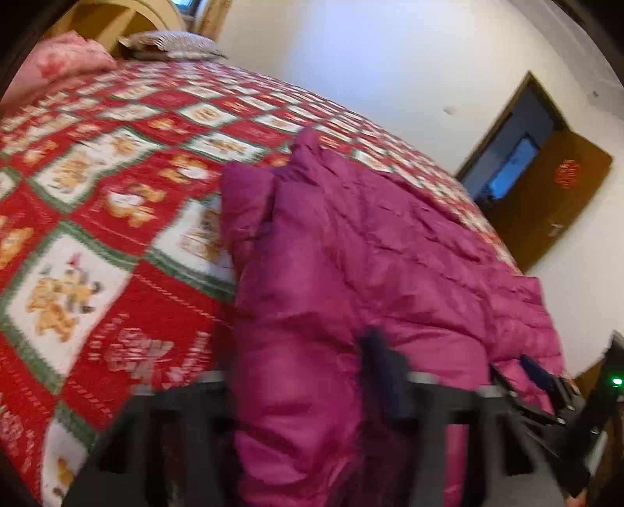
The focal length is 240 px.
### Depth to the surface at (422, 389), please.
Close to 6.4cm.

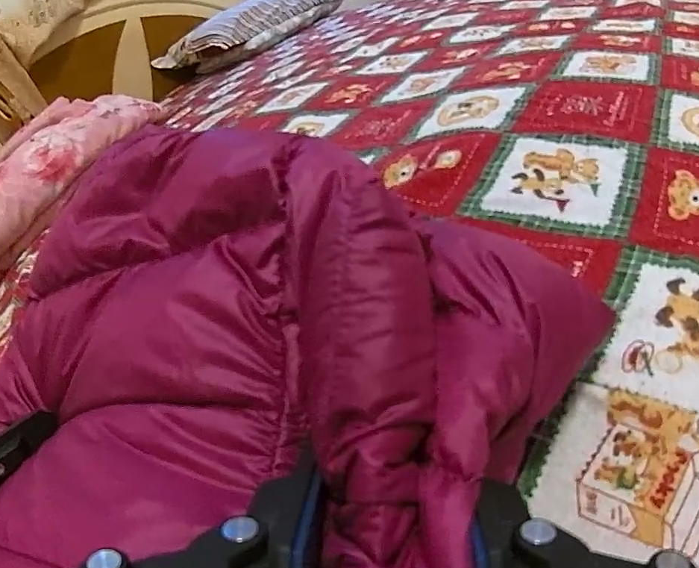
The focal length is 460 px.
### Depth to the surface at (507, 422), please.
Close to 10.0cm.

